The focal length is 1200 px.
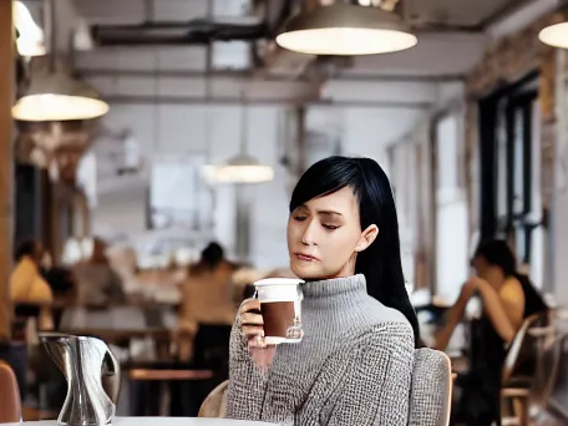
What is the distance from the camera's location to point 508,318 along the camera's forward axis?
4635 mm

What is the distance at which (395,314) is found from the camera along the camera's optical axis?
236 cm

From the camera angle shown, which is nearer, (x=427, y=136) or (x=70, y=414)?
(x=70, y=414)

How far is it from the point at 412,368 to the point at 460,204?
257 cm

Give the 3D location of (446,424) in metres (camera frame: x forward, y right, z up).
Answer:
(2.24, 0.31, -0.40)

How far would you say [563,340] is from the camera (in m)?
4.59

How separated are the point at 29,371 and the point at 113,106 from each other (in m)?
1.17

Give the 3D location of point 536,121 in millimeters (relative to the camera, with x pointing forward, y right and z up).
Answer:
(4747, 1007, 366)

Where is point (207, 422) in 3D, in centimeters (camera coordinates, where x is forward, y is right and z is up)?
(229, -15, -40)

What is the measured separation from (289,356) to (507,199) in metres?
2.64

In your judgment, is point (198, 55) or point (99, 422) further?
point (198, 55)

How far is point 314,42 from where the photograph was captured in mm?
4930

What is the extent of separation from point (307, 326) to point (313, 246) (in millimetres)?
169

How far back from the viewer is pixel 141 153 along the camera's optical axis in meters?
5.08

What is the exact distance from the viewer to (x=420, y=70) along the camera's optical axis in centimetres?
487

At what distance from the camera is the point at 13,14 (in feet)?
16.6

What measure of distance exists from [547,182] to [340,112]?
2.92ft

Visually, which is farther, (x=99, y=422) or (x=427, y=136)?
(x=427, y=136)

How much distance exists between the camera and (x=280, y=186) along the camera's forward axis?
4.95m

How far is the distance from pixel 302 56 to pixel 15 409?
2.21 m

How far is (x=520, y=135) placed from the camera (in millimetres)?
4763
